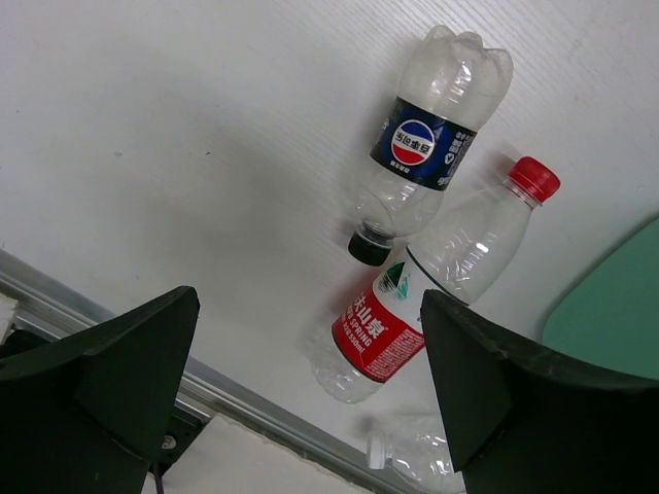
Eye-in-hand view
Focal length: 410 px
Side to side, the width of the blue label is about 5.2 cm.
